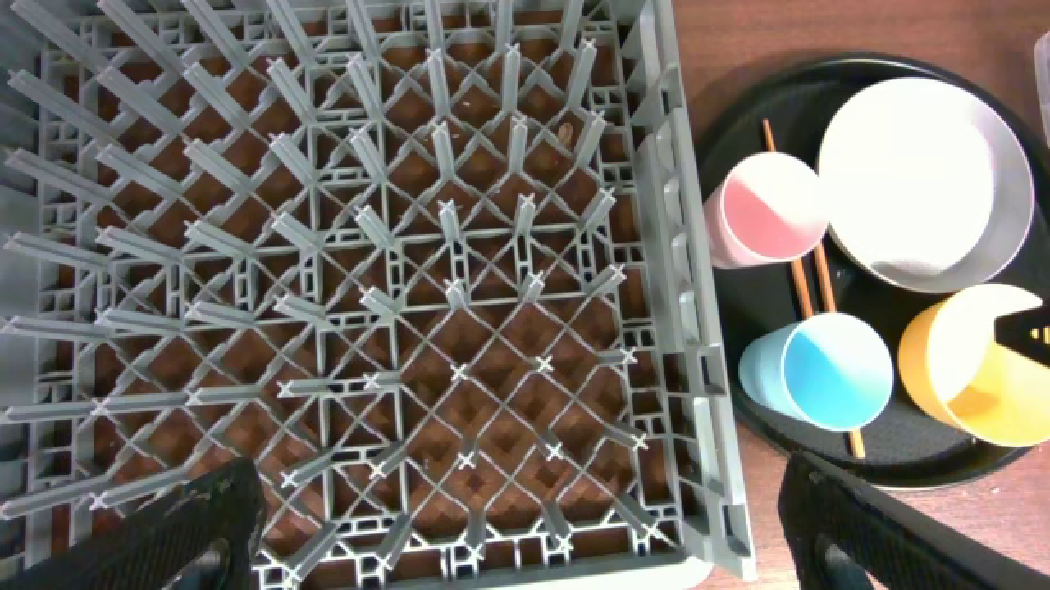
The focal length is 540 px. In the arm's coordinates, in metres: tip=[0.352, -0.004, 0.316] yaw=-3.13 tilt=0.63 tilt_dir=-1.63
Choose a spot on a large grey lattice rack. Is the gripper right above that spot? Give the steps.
Large grey lattice rack: pixel (673, 246)
Going straight down, the gripper lands at: (502, 411)
Offset right in the image ≈ 0.117 m
Offset up in the image ≈ 0.118 m
Image right, in the arm's axes = (cos(yaw), sin(yaw)) = (cos(-3.13), sin(-3.13)) = (-1.000, -0.012)
Image up, in the arm's axes = (-sin(yaw), cos(yaw)) = (0.012, -1.000)
Move = offset right × image right + offset up × image up = 0.117 × (-1.000, -0.012) + 0.118 × (0.012, -1.000) = (-0.116, -0.119) m
Goal = tip + move = (0.352, -0.004) + (-0.116, -0.119) = (0.236, -0.123) m
Length of the move = √((-0.116)² + (-0.119)²) = 0.166 m
Lined up (within 0.02 m)? 0.166 ≥ 0.02, so no
